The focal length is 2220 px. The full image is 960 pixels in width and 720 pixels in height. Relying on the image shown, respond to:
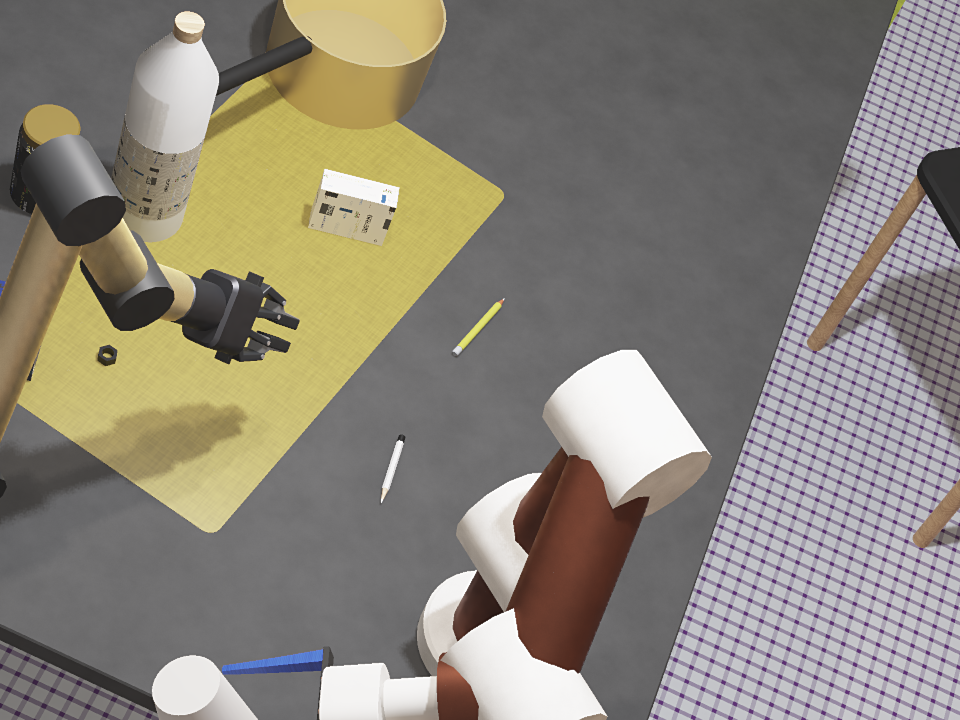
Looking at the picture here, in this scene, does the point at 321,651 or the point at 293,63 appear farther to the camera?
the point at 293,63

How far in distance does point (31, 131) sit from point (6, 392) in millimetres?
449

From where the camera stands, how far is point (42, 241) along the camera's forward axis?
187.7cm

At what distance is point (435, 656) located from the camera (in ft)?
7.358

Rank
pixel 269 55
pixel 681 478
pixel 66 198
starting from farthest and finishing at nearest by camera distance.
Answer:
1. pixel 269 55
2. pixel 681 478
3. pixel 66 198

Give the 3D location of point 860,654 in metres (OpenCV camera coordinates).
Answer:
(0.566, 0.438, 3.306)

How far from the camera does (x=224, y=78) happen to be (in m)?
2.467

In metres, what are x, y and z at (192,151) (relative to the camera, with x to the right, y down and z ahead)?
(-0.308, -0.224, 2.383)

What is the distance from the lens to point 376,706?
1990 mm

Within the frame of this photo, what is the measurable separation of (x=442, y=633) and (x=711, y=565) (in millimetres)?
1137

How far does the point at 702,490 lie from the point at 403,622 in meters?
0.406

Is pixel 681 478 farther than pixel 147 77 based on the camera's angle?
No

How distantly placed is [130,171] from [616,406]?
698 mm

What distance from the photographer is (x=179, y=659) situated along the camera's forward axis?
202.9 cm

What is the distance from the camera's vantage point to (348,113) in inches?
104.02

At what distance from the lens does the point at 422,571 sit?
2.335 m

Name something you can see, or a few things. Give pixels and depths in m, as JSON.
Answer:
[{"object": "box", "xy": [353, 207], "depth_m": 2.525}, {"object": "pencil", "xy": [392, 466], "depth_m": 2.393}]

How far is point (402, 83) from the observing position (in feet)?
8.611
